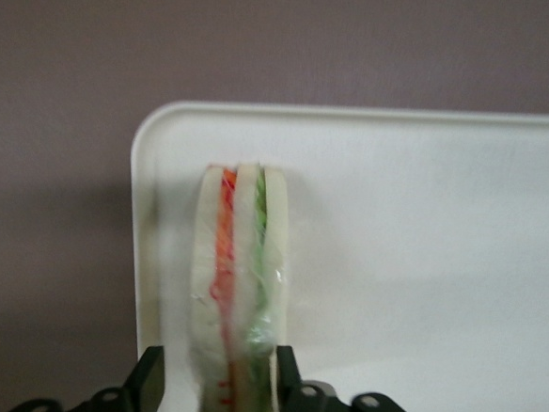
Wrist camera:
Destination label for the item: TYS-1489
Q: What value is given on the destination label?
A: TYS-1489
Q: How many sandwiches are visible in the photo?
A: One sandwich
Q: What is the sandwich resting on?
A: The sandwich is resting on a white tray.
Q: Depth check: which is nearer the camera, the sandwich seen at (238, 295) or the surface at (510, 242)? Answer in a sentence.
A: The sandwich seen at (238, 295) and the surface at (510, 242) differ in depth, and the closer of them is the sandwich seen at (238, 295).
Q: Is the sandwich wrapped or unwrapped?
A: The sandwich is wrapped in clear plastic.
